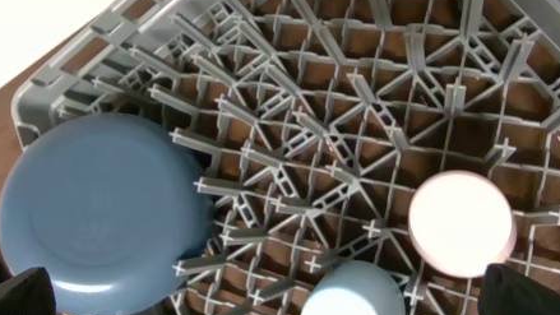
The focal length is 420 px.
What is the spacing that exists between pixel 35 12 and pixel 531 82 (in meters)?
0.55

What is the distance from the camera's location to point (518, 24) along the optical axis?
356 mm

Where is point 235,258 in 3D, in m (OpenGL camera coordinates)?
(-0.046, -0.104, -0.428)

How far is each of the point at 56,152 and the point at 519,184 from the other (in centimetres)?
40.3

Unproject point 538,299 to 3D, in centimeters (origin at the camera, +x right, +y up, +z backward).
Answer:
(5.0, -2.7, -8.1)

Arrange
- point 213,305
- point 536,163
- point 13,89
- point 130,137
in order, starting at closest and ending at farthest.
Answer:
1. point 536,163
2. point 130,137
3. point 213,305
4. point 13,89

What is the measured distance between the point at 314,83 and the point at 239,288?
22.4 cm

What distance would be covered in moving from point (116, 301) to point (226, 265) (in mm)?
115

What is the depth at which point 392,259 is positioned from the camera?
1.216 feet

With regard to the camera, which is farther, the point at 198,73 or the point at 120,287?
the point at 198,73

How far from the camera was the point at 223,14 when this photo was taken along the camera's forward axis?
0.47m

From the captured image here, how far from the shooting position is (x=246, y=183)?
1.402 ft

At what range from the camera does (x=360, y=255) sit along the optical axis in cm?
38.1

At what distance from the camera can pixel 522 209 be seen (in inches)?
13.60

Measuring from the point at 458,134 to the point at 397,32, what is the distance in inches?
4.44

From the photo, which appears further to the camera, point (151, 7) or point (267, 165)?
point (151, 7)

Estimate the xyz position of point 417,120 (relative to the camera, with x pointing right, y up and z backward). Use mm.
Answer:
(127, 34, -384)

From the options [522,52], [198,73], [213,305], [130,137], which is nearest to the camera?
[522,52]

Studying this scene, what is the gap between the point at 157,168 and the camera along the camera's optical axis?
376mm

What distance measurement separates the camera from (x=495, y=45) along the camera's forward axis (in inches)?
14.41

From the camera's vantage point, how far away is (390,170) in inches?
15.14

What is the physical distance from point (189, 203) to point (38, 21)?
13.41 inches

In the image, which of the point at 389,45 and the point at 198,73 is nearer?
the point at 389,45
